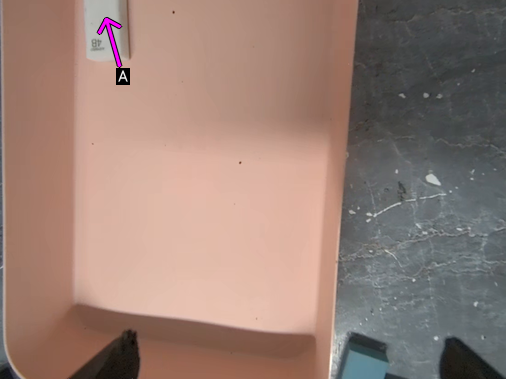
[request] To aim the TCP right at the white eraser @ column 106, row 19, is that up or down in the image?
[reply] Head up to aim at the white eraser @ column 106, row 19.
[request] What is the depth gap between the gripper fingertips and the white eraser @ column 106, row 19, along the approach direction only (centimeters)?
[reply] About 14.7 cm.
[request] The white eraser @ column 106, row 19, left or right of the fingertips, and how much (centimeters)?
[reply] Approximately 11.7 cm left.
